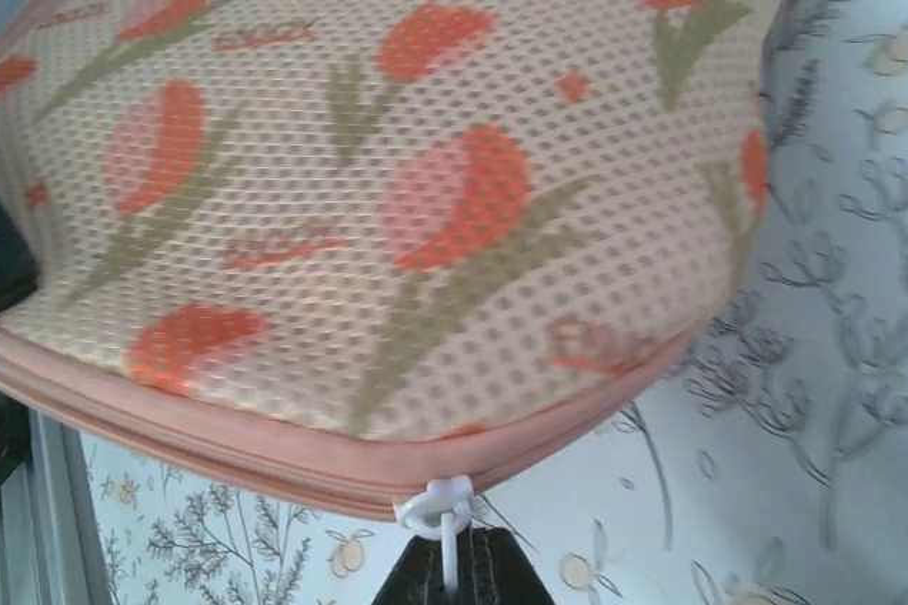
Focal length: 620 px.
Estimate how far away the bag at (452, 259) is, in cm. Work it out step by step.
True size ~ 12.1 cm
Opposite edges: (36, 259), (744, 259)
Size in the image = 744 - 36 = 708 px
Distance = focal length * true size / size in the image = 620 * 12.1 / 708 = 10.6 cm
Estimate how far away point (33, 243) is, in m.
0.11
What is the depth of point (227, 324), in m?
0.09
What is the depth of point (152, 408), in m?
0.09
